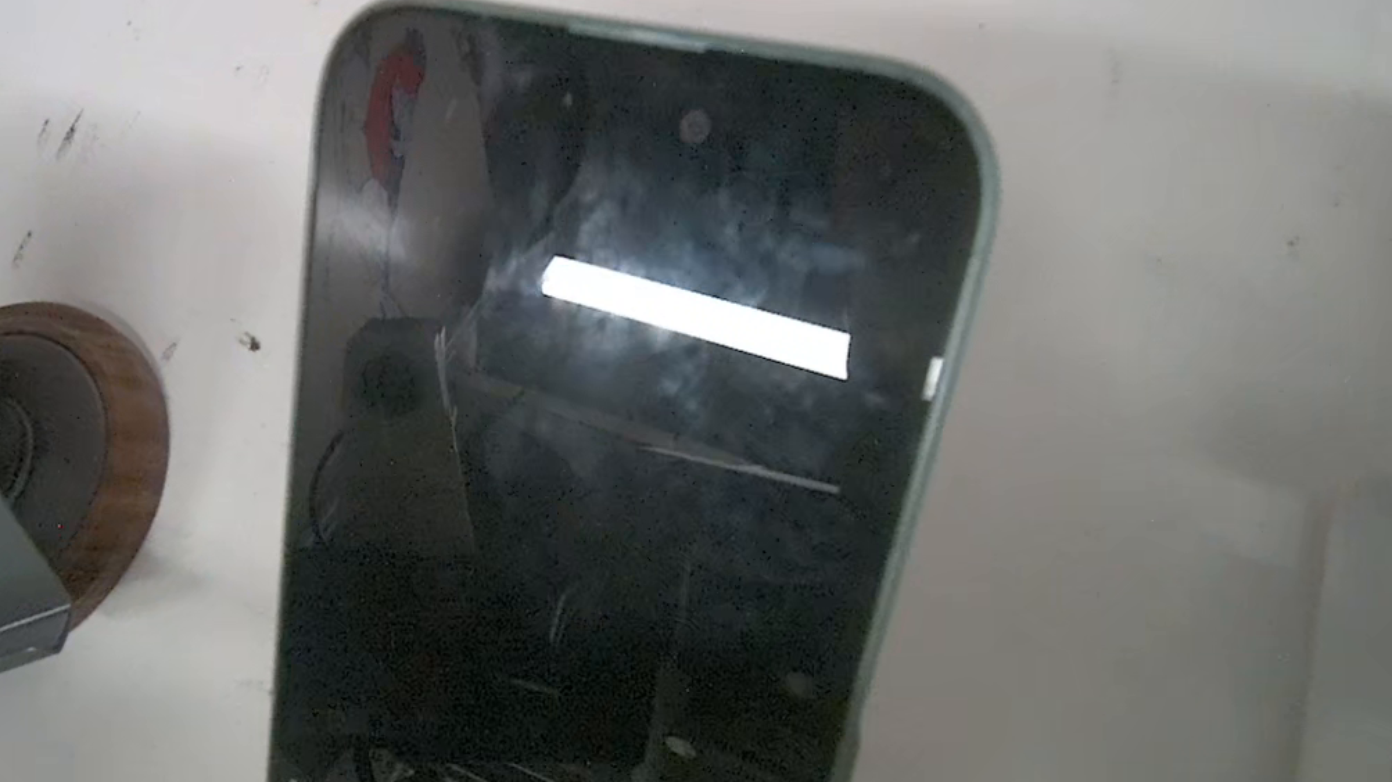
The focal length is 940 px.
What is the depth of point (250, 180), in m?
0.269
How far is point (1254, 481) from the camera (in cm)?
19.5
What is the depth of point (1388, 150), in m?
0.212
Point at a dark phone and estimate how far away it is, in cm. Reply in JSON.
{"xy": [621, 570], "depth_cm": 10.2}
